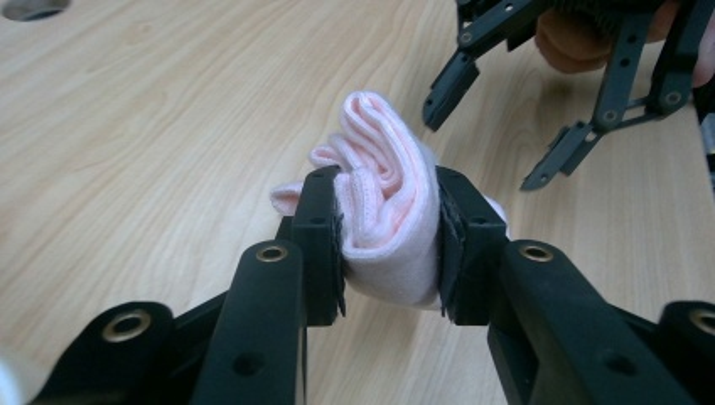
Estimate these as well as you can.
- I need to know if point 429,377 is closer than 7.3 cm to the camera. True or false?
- False.
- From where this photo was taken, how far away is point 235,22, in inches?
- About 11.9 in.
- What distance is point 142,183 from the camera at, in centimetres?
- About 20.4 cm.
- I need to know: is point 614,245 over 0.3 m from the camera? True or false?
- False.
